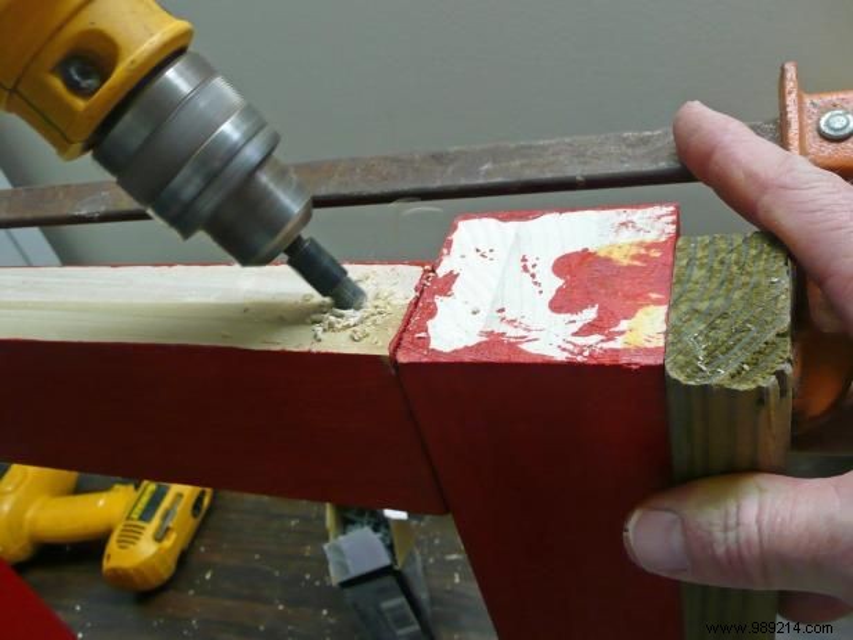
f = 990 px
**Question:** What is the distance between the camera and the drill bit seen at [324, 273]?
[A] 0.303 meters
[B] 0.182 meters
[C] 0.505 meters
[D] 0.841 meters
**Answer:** [A] 0.303 meters

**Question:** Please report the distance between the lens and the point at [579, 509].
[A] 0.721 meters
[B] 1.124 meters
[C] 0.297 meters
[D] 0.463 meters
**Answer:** [C] 0.297 meters

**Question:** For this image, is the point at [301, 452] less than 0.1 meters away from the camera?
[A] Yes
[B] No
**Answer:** [B] No

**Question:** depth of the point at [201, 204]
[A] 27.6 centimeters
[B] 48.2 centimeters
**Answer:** [A] 27.6 centimeters

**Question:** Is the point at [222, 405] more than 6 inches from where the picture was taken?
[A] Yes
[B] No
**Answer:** [A] Yes

